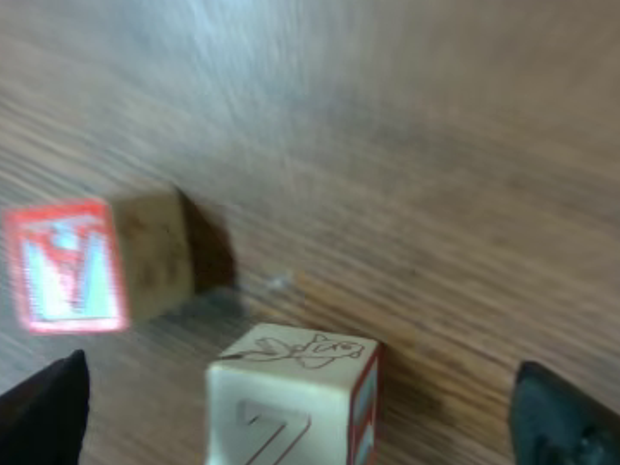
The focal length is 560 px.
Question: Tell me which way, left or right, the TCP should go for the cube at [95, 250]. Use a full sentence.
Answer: To reach the cube at [95, 250], the hand has to go left.

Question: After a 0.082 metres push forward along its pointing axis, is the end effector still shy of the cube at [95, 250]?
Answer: no

